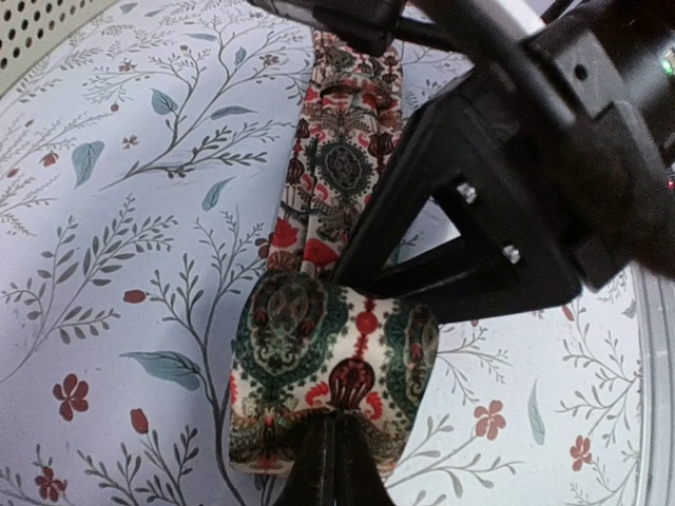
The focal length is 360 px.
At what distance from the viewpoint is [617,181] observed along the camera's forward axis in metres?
0.061

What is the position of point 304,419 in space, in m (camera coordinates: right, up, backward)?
(-0.007, -0.042, -0.081)

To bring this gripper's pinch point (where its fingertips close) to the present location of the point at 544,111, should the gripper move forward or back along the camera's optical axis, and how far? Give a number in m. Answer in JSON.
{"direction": "back", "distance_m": 0.032}

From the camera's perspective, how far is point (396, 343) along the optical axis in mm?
84

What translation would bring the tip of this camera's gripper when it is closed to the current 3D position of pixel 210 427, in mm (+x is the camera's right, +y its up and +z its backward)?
(-44, -11, -17)

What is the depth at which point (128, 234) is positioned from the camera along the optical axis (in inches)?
5.56

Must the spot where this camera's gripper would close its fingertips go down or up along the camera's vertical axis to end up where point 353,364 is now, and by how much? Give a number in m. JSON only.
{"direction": "up", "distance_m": 0.025}

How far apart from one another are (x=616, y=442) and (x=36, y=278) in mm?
300

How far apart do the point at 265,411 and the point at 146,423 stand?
0.059 m

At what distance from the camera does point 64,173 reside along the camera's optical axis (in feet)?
0.489

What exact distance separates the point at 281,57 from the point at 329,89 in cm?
6.6

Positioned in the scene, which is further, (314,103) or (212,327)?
(314,103)

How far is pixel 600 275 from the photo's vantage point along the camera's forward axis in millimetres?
81

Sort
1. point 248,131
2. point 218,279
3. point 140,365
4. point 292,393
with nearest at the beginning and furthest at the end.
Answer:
point 292,393
point 140,365
point 218,279
point 248,131

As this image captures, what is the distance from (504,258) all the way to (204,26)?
29.4cm

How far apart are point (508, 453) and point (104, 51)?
0.362 metres

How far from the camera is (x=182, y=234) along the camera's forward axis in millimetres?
148

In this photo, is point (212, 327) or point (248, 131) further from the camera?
point (248, 131)

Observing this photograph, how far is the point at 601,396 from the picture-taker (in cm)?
15.0

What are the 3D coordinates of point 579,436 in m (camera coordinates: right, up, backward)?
(0.123, -0.095, -0.135)

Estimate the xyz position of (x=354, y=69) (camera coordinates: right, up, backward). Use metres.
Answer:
(0.014, 0.121, -0.223)

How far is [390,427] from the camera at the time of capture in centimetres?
8.3

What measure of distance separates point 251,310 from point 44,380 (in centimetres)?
9.9

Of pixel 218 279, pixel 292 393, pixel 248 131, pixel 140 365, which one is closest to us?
pixel 292 393

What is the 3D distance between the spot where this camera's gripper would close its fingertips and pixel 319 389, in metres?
0.023

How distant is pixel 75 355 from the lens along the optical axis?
109 mm

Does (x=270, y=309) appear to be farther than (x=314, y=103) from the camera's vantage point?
No
